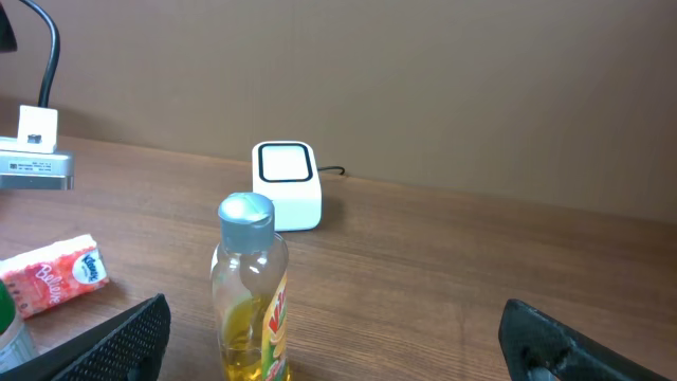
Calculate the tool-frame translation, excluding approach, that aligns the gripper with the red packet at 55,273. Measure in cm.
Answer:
25.4 cm to the left and 12.6 cm down
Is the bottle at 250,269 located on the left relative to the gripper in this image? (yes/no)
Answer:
yes
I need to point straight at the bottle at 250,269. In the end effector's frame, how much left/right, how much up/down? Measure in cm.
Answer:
4.9 cm to the left and 5.1 cm down
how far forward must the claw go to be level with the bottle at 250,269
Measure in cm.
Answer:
8.6 cm
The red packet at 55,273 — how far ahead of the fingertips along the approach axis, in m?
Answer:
0.174 m
